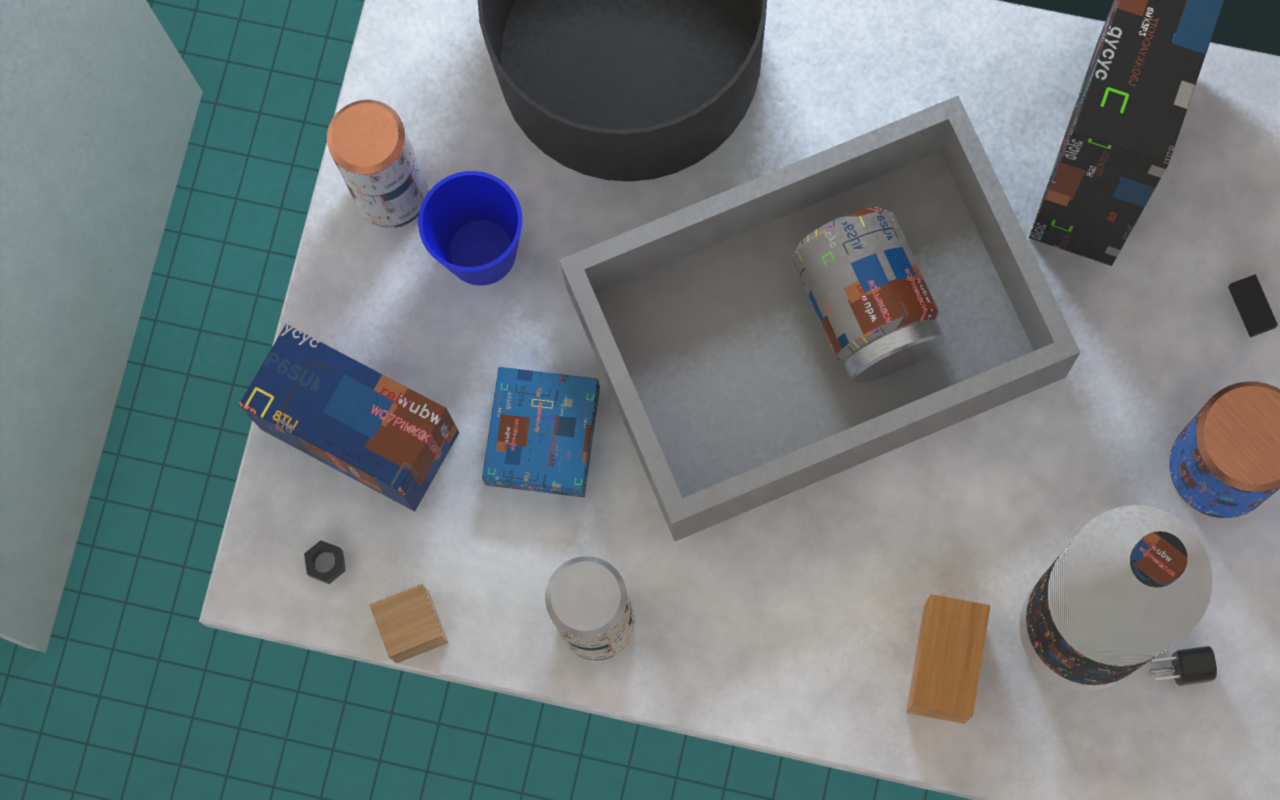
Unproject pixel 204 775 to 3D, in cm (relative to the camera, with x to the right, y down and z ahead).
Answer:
(-41.9, 36.2, 233.2)

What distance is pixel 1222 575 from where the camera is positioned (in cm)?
167.6

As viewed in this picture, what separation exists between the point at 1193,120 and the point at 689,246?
37.8 centimetres

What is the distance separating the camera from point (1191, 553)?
1.418 metres

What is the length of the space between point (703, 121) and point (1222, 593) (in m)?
0.485

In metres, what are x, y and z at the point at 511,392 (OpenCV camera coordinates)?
(-0.090, -0.005, 1.695)

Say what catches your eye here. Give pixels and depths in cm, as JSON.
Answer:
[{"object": "box", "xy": [350, 417], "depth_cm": 163.9}]

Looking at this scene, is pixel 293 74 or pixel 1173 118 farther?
pixel 293 74

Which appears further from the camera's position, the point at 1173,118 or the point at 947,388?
the point at 947,388

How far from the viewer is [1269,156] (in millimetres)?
1741

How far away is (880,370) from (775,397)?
0.264ft

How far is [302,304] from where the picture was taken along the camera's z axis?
174.4 cm

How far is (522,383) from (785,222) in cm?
22.4

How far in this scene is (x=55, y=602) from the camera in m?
2.361

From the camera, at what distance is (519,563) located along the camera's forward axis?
169.7cm

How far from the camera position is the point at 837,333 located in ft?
5.454

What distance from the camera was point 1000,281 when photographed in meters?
1.725
